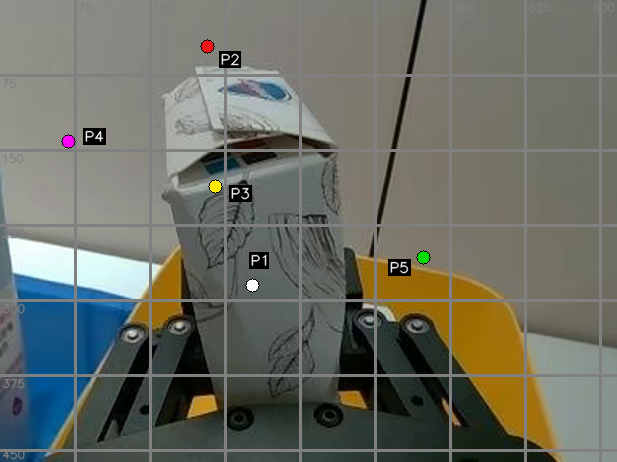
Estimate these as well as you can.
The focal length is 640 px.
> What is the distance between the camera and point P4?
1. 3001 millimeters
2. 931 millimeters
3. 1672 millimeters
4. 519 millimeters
4
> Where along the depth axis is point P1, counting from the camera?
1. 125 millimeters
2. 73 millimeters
1
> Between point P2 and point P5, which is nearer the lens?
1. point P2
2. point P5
1
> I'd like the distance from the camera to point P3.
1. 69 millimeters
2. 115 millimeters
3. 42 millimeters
2
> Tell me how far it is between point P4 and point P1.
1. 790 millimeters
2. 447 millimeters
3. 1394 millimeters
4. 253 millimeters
2
